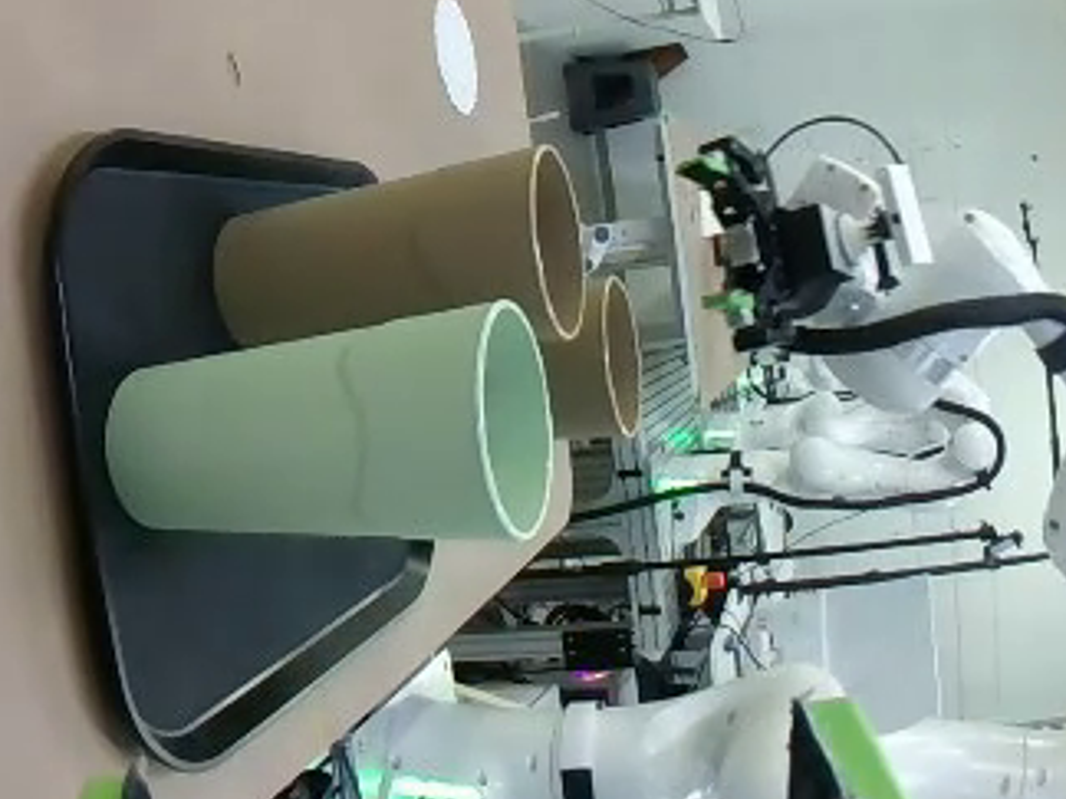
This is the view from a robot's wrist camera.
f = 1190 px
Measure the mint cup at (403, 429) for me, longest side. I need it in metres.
Approx. 0.169 metres.
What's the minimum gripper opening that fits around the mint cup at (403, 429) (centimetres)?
Approx. 7.0 centimetres.
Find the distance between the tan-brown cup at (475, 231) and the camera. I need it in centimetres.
Approx. 48.0 centimetres.
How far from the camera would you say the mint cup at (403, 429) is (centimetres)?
Approx. 38.5 centimetres.
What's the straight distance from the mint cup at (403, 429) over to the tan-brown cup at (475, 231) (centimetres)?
Approx. 11.9 centimetres.
